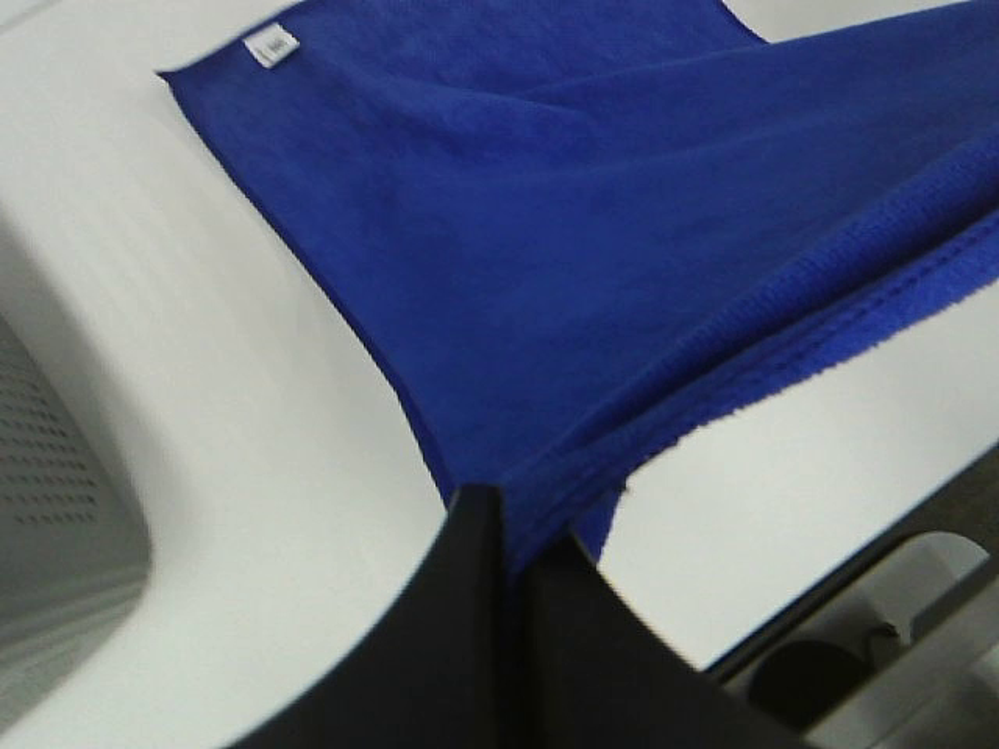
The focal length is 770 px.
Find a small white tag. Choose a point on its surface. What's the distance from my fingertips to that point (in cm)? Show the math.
Where the fingertips would meet: pixel (496, 542), depth ≈ 12.1 cm
Small white tag: pixel (273, 50), depth ≈ 48.9 cm
Ahead = object depth − fingertip depth = 48.9 − 12.1 = 36.8 cm
Right of the fingertips ≈ -14.0 cm
Down from the fingertips ≈ -21.4 cm
Total distance = √(ahead² + right² + down²) = √(36.8² + (-14.0)² + (-21.4)²) = 44.8 cm
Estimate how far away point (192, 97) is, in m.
0.483
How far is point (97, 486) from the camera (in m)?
0.399
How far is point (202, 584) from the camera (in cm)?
42.9
